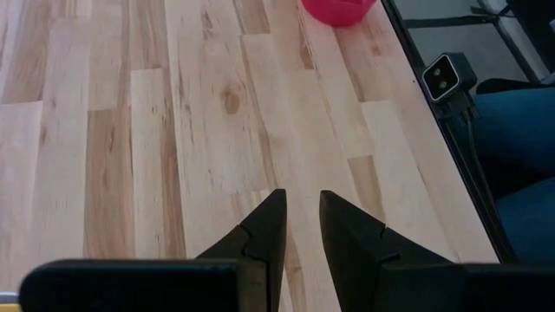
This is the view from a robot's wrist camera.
Which way should you move, and how far in each direction, so you point directly at the red-pink bowl at 340,13 (inches)? -> 2.8 to the right, 4.5 up
What is the depth gap between the gripper fingertips and the red-pink bowl at 340,13, along the approach direction only (inches)? Number only. -> 13.1
